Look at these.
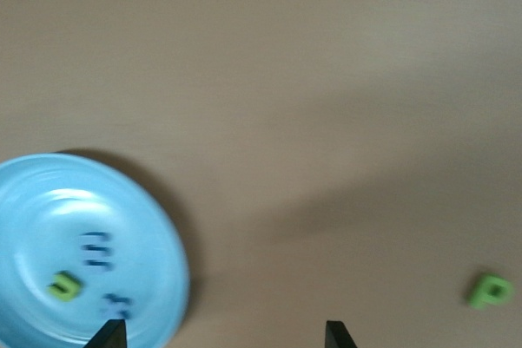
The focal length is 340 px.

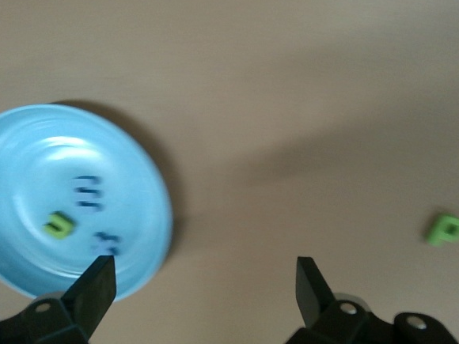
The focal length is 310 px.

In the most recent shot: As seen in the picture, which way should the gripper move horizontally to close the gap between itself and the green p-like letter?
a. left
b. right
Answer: b
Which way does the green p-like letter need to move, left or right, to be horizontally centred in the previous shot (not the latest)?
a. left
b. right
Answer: a
